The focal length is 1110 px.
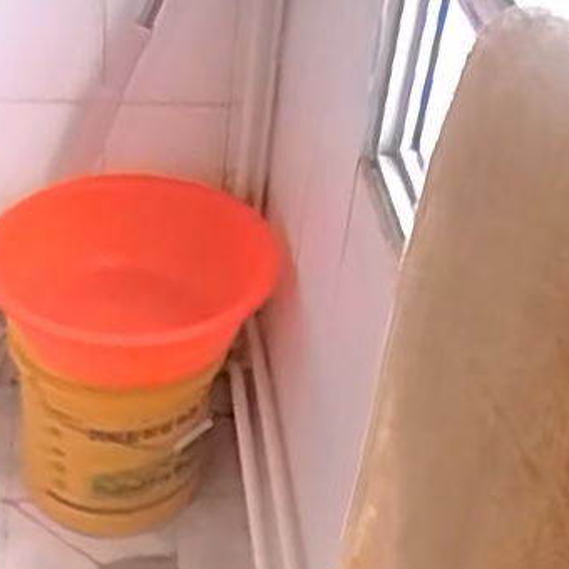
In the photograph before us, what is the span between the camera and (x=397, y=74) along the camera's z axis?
3.374ft

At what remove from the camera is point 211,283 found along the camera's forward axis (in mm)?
1466

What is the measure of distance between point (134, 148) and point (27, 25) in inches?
10.13

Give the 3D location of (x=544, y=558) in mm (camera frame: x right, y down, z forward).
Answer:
(49, 52, 219)

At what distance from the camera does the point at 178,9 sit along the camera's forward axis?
4.735ft

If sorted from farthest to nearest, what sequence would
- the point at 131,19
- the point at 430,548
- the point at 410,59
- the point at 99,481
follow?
1. the point at 99,481
2. the point at 131,19
3. the point at 410,59
4. the point at 430,548

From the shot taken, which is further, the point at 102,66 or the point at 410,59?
the point at 102,66

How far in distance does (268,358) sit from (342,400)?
159 millimetres

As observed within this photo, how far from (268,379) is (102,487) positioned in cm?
28.3

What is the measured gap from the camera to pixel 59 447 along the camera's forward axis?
5.002 feet

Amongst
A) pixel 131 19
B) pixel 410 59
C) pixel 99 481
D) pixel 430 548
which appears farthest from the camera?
pixel 99 481

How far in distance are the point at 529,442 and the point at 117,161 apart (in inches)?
55.44

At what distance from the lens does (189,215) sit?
4.812 feet

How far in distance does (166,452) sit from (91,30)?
1.932ft

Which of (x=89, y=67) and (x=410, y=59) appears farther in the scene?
(x=89, y=67)

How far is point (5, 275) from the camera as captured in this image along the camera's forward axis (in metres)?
1.519

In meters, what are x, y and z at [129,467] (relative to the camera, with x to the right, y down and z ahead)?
(-0.217, 0.255, 1.577)

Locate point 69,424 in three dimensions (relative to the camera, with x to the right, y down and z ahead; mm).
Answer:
(-282, 182, 1471)

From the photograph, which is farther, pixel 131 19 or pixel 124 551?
pixel 124 551

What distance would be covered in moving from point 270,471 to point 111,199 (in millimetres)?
427

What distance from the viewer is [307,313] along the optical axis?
1.507 m

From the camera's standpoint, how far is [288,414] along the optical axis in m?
1.533

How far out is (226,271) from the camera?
57.47 inches
